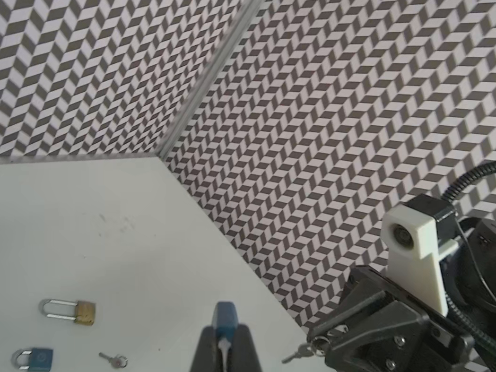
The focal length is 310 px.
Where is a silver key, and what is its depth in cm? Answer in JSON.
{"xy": [119, 361], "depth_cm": 44.0}
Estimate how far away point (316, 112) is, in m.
0.767
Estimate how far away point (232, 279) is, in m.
0.726
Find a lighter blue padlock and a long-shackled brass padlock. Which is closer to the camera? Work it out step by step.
Lighter blue padlock: pixel (37, 357), depth ≈ 37.9 cm
Long-shackled brass padlock: pixel (84, 308), depth ≈ 45.6 cm
Depths: 37.9 < 45.6
Answer: lighter blue padlock
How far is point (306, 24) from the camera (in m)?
0.761
